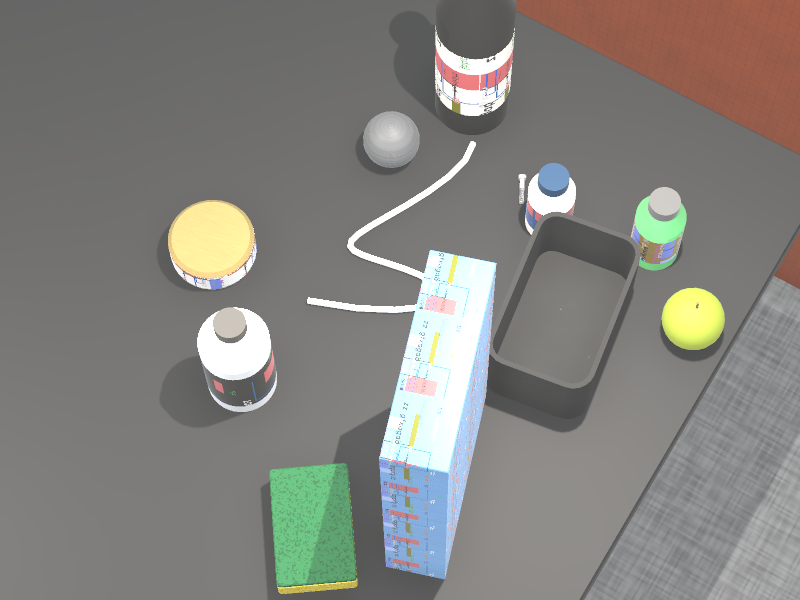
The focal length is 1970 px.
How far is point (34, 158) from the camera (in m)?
2.005
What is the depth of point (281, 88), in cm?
203.5
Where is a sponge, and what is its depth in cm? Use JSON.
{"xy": [313, 528], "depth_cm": 181.3}
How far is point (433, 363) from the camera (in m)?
1.581
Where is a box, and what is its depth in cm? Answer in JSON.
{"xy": [436, 413], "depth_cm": 156.4}
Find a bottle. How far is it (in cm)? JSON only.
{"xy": [237, 359], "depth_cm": 179.5}
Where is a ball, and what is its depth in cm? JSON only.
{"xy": [391, 139], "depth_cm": 194.9}
